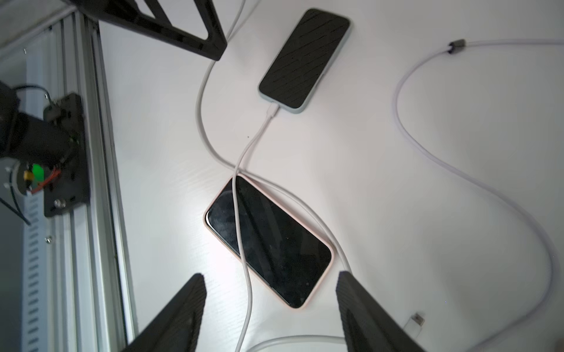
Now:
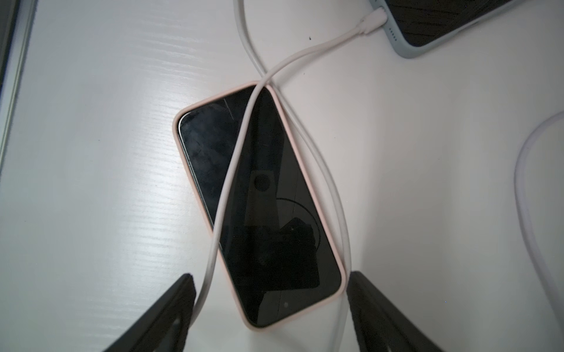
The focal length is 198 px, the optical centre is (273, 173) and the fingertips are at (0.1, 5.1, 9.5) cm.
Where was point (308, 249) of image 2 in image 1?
[302, 244]
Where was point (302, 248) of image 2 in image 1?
[299, 246]
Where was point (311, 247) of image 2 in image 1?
[304, 243]
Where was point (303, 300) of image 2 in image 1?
[315, 275]
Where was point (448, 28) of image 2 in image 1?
[307, 88]
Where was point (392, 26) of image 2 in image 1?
[282, 105]
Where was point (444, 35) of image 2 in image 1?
[309, 91]
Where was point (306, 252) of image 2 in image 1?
[301, 247]
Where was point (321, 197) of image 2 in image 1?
[297, 212]
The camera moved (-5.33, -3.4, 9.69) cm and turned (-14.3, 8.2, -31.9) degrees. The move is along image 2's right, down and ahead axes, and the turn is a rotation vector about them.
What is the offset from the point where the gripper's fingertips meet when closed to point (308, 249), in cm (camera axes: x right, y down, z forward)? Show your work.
In image 1: (302, 244)
Lens distortion: small
Corrected for the turn = (302, 244) rotated by (14.3, -8.2, 31.9) degrees = (247, 191)
Parallax in x = 247 − 308 = -61 px
Pixels from centre = 247 − 273 = -26 px
Depth = (focal length × move right − pixels from centre × move ahead) ÷ parallax = (198 × (-5.33) − (-26) × 9.69) ÷ (-61) = (-1055.34 − (-251.94)) ÷ (-61) = -803.4 ÷ (-61) = 13.2 cm
Right of the camera ≈ 2.3 cm
Down from the camera ≈ 4.8 cm
From the fingertips = (right, down, depth) − fingertips = (2.3, 4.8, 13.2) − (0.1, 5.1, 9.5) = (2.2, -0.3, 3.7) cm
Between the fingers? no
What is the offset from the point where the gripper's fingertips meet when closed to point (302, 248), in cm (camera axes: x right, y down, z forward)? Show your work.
In image 1: (299, 246)
Lens distortion: small
Corrected for the turn = (299, 246) rotated by (14.3, -8.2, 31.9) degrees = (244, 191)
Parallax in x = 244 − 302 = -58 px
Pixels from centre = 244 − 273 = -29 px
Depth = (focal length × move right − pixels from centre × move ahead) ÷ parallax = (198 × (-5.33) − (-29) × 9.69) ÷ (-58) = (-1055.34 − (-281.01)) ÷ (-58) = -774.33 ÷ (-58) = 13.4 cm
Right of the camera ≈ 1.9 cm
Down from the camera ≈ 4.7 cm
From the fingertips = (right, down, depth) − fingertips = (1.9, 4.7, 13.4) − (0.1, 5.1, 9.5) = (1.8, -0.4, 3.9) cm
Between the fingers? no
